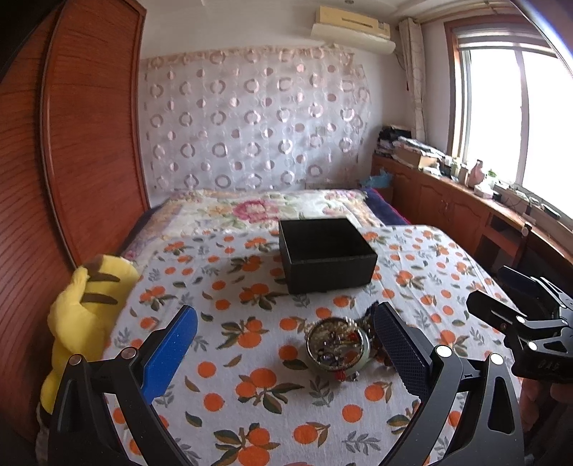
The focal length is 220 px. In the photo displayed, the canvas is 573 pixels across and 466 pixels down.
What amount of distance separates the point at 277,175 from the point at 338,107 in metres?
0.948

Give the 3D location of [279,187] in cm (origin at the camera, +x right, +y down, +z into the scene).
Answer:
(-6.7, -58.1, 222.4)

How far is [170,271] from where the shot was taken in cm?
34.2

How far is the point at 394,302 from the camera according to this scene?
287mm

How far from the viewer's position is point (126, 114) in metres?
0.796

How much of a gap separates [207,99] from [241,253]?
1964 millimetres

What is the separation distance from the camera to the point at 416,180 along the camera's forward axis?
1.562 meters

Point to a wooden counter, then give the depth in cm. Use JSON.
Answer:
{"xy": [466, 201], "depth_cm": 107.7}

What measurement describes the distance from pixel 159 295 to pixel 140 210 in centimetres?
107.5

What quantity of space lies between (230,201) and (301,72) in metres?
1.475

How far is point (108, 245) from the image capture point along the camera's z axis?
2.476ft

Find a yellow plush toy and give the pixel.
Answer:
[86,312]

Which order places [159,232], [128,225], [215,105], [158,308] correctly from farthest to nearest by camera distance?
[215,105]
[128,225]
[159,232]
[158,308]

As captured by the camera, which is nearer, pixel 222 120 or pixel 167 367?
pixel 167 367

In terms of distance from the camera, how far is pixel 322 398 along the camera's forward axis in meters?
0.178

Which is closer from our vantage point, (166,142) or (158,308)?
(158,308)

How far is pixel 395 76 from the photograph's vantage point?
1.673m

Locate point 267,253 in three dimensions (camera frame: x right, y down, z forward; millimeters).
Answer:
(-33, 17, 393)

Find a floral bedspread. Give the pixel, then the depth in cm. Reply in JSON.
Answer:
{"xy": [258, 208], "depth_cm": 126.0}

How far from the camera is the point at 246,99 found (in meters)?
1.710

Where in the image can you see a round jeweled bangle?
(337, 348)

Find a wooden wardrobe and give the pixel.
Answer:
(72, 143)
